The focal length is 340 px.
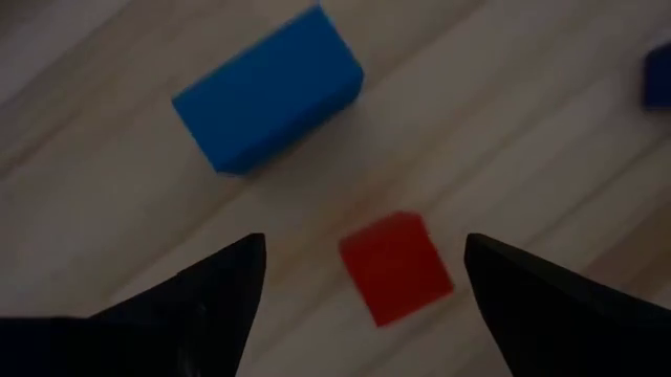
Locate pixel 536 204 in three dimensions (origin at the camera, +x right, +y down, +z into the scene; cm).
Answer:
(8.4, 0.6, 14.2)

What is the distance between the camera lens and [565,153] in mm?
143

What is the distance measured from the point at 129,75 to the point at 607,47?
0.670ft

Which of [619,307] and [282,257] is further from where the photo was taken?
[282,257]

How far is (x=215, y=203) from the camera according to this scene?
0.468 feet

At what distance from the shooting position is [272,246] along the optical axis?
0.143 metres

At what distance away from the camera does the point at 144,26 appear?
5.66 inches

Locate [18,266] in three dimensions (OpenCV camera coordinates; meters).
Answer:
(-0.135, 0.032, 0.142)

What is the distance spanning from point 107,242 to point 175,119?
5.9 centimetres

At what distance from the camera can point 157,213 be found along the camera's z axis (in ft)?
0.468

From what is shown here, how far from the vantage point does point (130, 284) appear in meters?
0.142

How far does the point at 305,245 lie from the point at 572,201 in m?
0.114

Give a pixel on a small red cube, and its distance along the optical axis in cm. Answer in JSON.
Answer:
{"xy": [396, 266], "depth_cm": 11.3}

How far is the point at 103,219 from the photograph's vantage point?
143 mm

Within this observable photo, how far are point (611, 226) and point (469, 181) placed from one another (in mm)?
64

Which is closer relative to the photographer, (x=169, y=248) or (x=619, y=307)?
(x=619, y=307)

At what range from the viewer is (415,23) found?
144 mm

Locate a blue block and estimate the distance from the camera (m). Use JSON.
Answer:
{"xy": [266, 89], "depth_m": 0.115}
